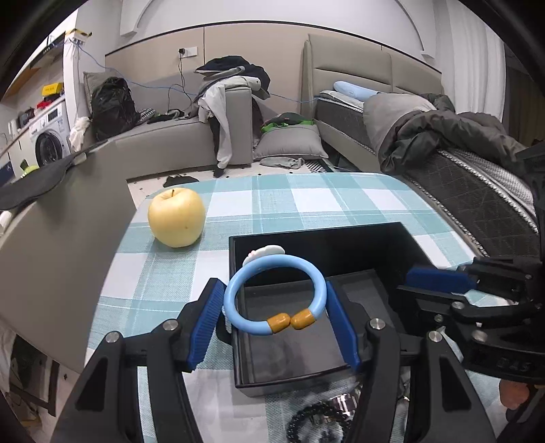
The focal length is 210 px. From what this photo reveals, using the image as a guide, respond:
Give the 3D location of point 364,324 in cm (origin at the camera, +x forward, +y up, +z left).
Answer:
(7.5, -3.8, -3.8)

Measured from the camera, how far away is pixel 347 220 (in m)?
0.309

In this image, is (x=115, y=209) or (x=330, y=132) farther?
(x=330, y=132)

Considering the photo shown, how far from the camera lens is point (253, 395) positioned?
11.7 centimetres

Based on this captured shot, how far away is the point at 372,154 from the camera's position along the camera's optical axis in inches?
35.28

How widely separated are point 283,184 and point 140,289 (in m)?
0.299

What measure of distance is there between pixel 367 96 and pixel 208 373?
1.661 metres

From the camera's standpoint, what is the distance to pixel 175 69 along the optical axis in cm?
116.9

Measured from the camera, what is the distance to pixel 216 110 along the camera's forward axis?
943mm

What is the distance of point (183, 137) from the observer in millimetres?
1042

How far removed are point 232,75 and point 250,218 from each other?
1145 millimetres

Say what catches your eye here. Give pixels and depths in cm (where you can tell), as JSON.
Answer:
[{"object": "blue bracelet", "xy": [273, 293]}, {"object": "checked tablecloth", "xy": [307, 201], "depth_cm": 34.6}, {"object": "yellow apple", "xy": [176, 217], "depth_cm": 21.5}, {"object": "beaded bracelet", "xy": [305, 414]}]

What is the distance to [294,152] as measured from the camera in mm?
1271

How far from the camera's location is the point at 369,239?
19.5 cm

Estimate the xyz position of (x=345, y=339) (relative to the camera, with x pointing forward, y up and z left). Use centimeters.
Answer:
(7.5, -4.4, -3.1)

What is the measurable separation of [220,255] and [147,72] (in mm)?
1899

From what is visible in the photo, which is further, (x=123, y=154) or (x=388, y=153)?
(x=123, y=154)

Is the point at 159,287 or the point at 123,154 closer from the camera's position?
the point at 159,287
